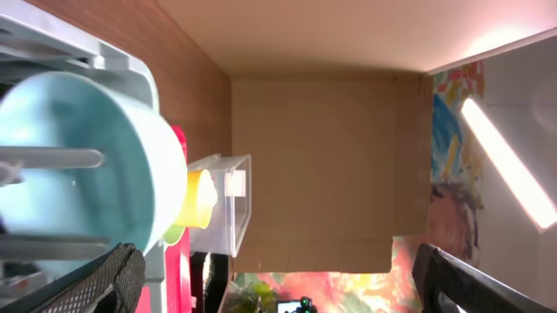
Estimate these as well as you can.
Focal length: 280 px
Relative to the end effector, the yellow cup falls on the left.
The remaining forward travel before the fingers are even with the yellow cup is 22.4 centimetres.
